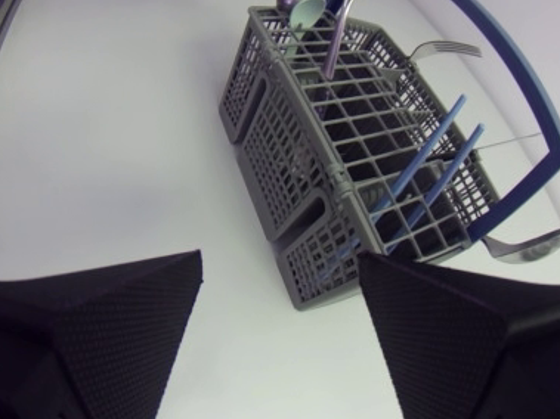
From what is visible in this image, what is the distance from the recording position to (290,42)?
0.732ft

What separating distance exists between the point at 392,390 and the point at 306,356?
0.089 meters

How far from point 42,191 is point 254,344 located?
205mm

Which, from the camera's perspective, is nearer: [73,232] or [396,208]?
[396,208]

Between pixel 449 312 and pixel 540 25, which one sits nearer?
pixel 449 312

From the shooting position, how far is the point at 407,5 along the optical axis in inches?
28.05

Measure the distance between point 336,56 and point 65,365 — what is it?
0.759ft

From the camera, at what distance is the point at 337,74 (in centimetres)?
21.9

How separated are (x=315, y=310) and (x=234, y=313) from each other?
6.7 cm

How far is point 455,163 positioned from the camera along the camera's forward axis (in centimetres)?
15.0

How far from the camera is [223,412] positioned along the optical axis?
0.204m

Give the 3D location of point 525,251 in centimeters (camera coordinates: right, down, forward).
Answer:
(12.2, 2.5, 13.5)

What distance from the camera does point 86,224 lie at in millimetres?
227

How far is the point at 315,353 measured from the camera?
247mm

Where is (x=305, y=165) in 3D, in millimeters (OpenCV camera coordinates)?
(16, -27, 207)

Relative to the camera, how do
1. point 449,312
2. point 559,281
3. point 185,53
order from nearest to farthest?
point 449,312
point 185,53
point 559,281

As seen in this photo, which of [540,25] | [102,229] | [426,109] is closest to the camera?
[102,229]

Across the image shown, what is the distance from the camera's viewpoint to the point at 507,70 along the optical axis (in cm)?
57.0

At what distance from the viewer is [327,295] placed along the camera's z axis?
0.710 feet

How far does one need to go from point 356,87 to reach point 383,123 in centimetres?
3.2

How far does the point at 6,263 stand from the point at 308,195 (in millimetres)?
228

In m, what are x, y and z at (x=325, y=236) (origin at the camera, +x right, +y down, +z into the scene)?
(0.028, 0.017, 0.206)

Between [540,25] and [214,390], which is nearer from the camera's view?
[214,390]
